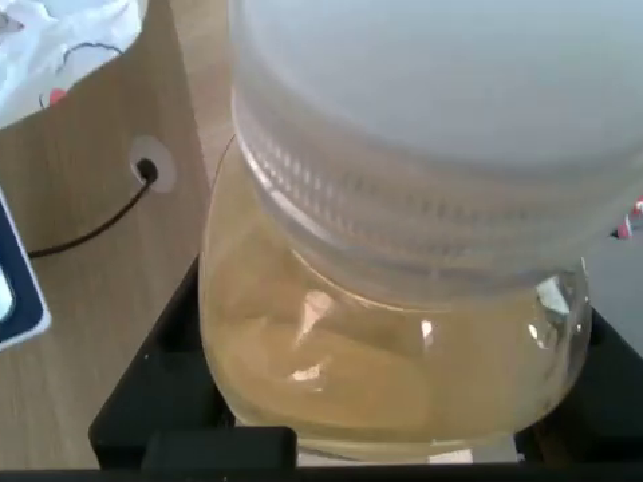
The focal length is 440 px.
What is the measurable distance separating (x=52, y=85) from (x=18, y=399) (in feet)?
0.71

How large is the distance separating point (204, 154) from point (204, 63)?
99 millimetres

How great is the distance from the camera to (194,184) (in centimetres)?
48.7

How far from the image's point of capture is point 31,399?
30.9cm

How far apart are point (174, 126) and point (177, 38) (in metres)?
0.10

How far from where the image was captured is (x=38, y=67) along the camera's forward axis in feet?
0.83

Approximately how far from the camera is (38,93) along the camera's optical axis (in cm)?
25.8

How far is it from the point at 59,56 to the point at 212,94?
0.21 metres

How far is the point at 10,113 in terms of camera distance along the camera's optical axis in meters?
0.24

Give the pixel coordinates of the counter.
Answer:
[146, 170]

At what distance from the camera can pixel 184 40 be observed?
1.573 ft

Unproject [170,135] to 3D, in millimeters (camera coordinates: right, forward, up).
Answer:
(-172, 493, 120)

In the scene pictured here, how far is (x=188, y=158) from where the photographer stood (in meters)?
0.49

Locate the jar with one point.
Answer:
(432, 268)

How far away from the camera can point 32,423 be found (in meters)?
0.31

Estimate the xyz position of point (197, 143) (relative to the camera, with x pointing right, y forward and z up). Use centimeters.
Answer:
(-13.8, 48.2, 10.8)
